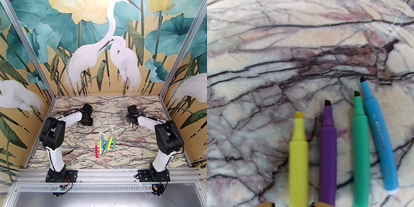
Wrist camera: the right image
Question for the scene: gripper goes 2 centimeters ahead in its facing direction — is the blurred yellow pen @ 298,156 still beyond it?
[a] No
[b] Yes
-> [b] Yes
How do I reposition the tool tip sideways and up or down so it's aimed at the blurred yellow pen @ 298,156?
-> right by 0.1 centimeters; up by 0.2 centimeters
